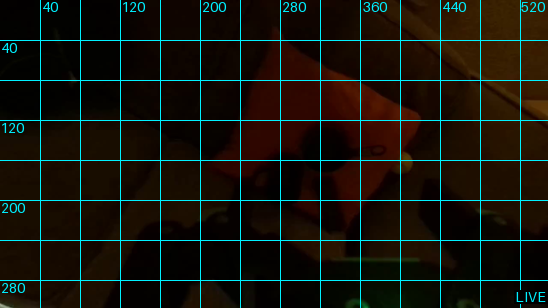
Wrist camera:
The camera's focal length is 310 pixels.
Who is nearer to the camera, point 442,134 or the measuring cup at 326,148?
The measuring cup at 326,148

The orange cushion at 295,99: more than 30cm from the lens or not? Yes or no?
Yes

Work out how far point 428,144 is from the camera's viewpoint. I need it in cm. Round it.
Approximately 86cm

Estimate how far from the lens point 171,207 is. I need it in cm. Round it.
Approximately 77cm

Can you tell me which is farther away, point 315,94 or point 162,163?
Point 162,163

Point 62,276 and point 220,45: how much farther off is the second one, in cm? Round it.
Approximately 16cm

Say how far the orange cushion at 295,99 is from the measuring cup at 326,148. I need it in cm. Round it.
Approximately 13cm

